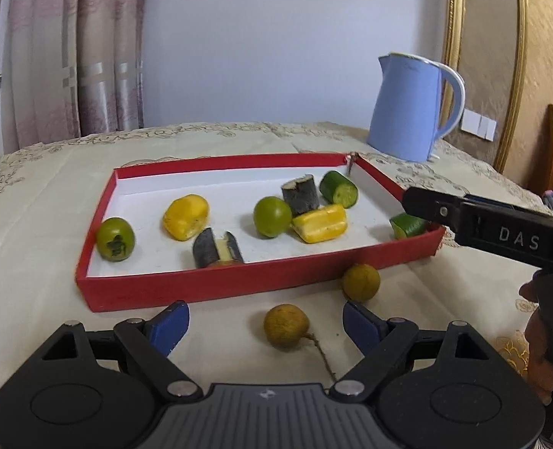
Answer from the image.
**What's the distance to the point at x=458, y=281 from the camera position?
[1] 37.0cm
[2] 58.7cm
[3] 23.3cm**
[3] 23.3cm

**In three-dimensional space, how far apart are the point at x=327, y=50 and the point at x=237, y=114?
[1] 160.8cm
[2] 294.3cm
[3] 48.0cm
[4] 87.8cm**
[3] 48.0cm

**Which of the point at x=327, y=50 and the point at x=327, y=327 is at the front, depth-wise?
[1] the point at x=327, y=50
[2] the point at x=327, y=327**
[2] the point at x=327, y=327

**In this photo, does the point at x=306, y=242 lie less than 47cm from the point the shot was taken from?
[1] Yes
[2] No**
[1] Yes

**Estimate the real-world distance between the point at x=113, y=152 and the point at x=152, y=138.
[1] 27.8cm
[2] 48.7cm
[3] 15.9cm
[4] 9.1cm**
[4] 9.1cm

